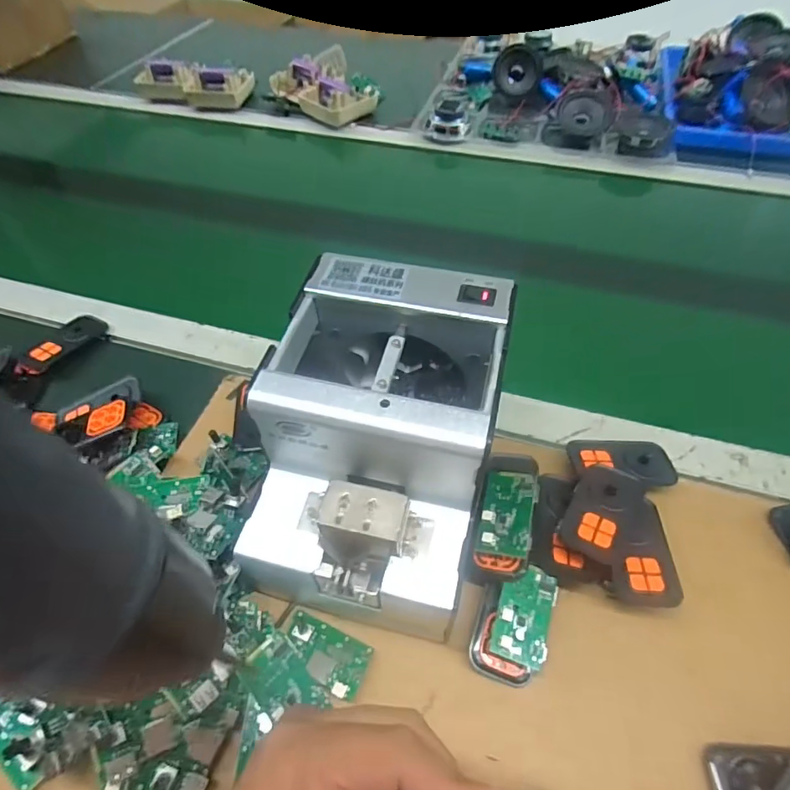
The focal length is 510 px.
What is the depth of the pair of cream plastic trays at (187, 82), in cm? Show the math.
Opposite edges: (133, 78), (253, 92)
Real size ~ 19.6 cm
Size in pixels = sqrt((253 - 133)**2 + (92 - 78)**2) = 121 px
Depth = focal length * real size / size in pixels = 510 * 19.6 / 121 = 82.6 cm
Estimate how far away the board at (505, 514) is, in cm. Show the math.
Opposite edges: (512, 471), (499, 556)
Real size ~ 5.4 cm
Size in pixels = sqrt((512 - 499)**2 + (556 - 471)**2) = 86 px
Depth = focal length * real size / size in pixels = 510 * 5.4 / 86 = 32.0 cm
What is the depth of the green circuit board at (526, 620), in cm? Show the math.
Opposite edges: (535, 566), (513, 663)
Real size ~ 5.9 cm
Size in pixels = sqrt((535 - 513)**2 + (663 - 566)**2) = 99 px
Depth = focal length * real size / size in pixels = 510 * 5.9 / 99 = 30.4 cm
